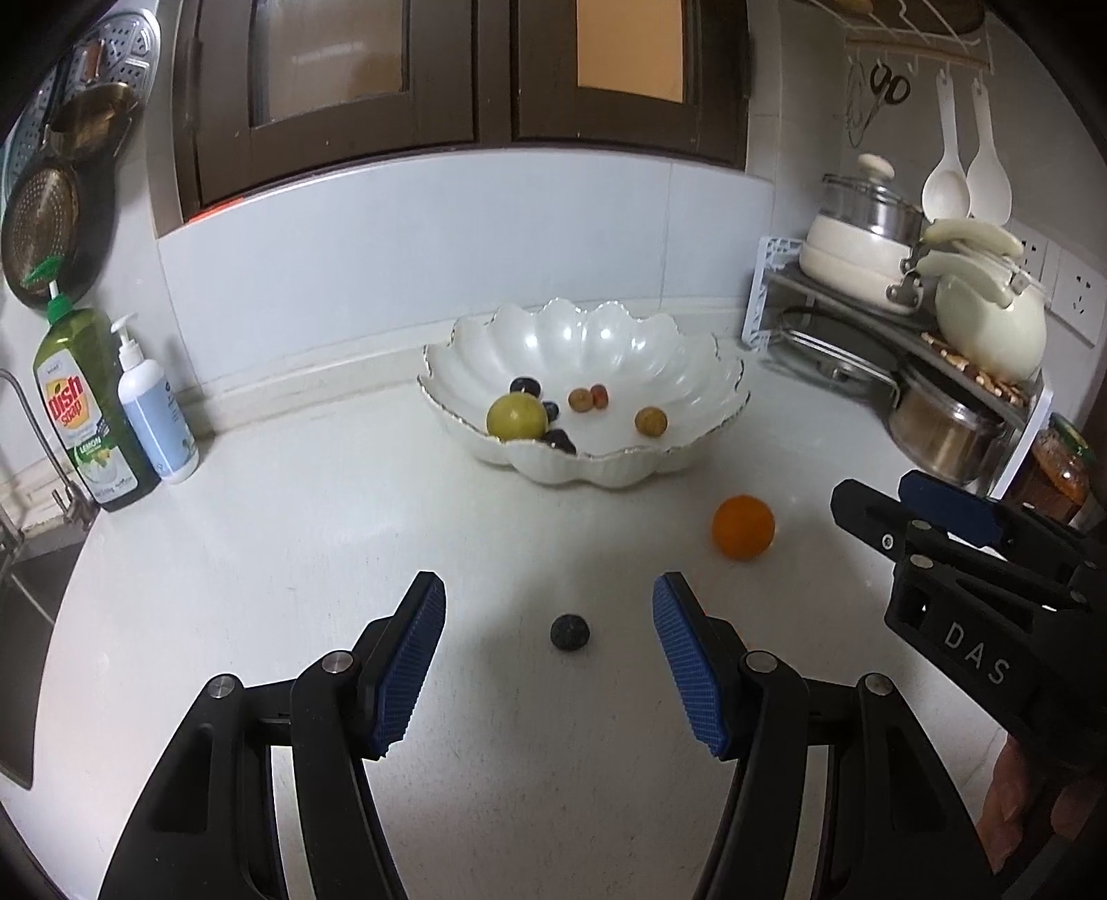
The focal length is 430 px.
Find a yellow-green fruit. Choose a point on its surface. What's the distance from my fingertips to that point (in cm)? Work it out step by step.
Where the fingertips would meet: pixel (548, 580), depth ≈ 13.1 cm
Yellow-green fruit: pixel (517, 417), depth ≈ 31.9 cm
Ahead = object depth - fingertip depth = 31.9 - 13.1 = 18.8 cm
Right of the fingertips ≈ -2.4 cm
Down from the fingertips ≈ -7.4 cm
Total distance = √(ahead² + right² + down²) = √(18.8² + (-2.4)² + (-7.4)²) = 20.3 cm
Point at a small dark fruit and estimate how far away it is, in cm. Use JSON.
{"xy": [571, 633], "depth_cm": 22.2}
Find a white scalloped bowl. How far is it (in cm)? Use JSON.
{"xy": [643, 361], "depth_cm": 43.9}
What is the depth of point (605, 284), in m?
0.481
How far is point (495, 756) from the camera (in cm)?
17.7
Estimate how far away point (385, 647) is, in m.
0.079
